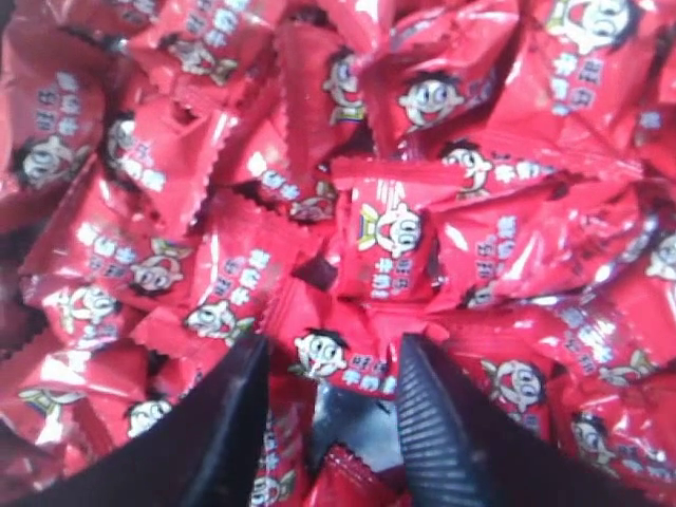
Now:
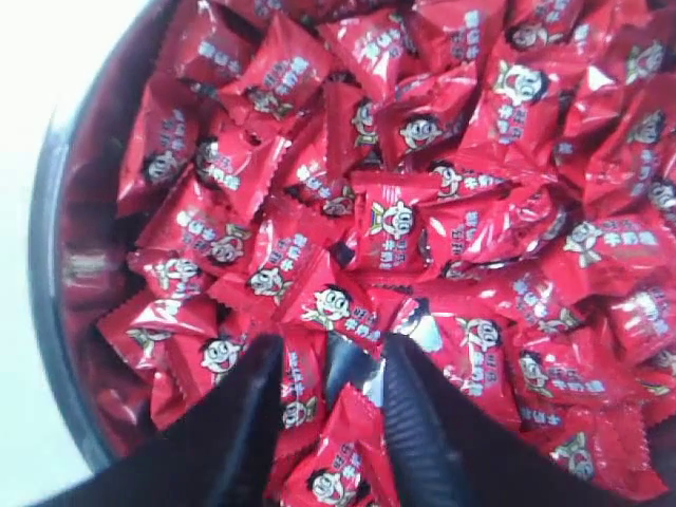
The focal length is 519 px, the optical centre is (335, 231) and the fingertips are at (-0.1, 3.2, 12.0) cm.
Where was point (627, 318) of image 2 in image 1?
out of view
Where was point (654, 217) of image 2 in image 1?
out of view
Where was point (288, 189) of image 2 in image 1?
[239, 187]
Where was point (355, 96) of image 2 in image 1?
[327, 46]
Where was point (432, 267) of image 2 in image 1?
[447, 291]
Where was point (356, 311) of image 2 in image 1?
[356, 360]
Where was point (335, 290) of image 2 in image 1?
[321, 336]
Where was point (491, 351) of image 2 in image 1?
[532, 410]
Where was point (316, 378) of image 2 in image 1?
[295, 447]
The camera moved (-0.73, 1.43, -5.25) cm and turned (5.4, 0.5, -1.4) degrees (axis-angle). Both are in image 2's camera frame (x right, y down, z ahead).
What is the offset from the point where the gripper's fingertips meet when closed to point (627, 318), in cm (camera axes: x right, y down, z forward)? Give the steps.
Same point in image 1: out of view, so can't triangulate
Estimated depth ≈ 15.8 cm
Right of the camera = (x - centre x) * depth / focal length = (627 - 335) * 15.8 / 519 = 8.9 cm
Down from the camera = (y - centre y) * depth / focal length = (318 - 231) * 15.8 / 519 = 2.6 cm
From the fingertips = (right, down, depth) - fingertips = (8.9, 2.6, 15.8) - (-0.1, 3.2, 12.0) = (9.0, -0.6, 3.8) cm
Is that point where the fingertips would close? no
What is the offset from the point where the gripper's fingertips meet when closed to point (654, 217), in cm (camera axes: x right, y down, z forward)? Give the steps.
Same point in image 1: out of view, so can't triangulate
Estimated depth ≈ 15.9 cm
Right of the camera ≈ 9.6 cm
Down from the camera ≈ -0.4 cm
From the fingertips = (right, down, depth) - fingertips = (9.6, -0.4, 15.9) - (-0.1, 3.2, 12.0) = (9.7, -3.6, 3.9) cm
Is that point where the fingertips would close? no
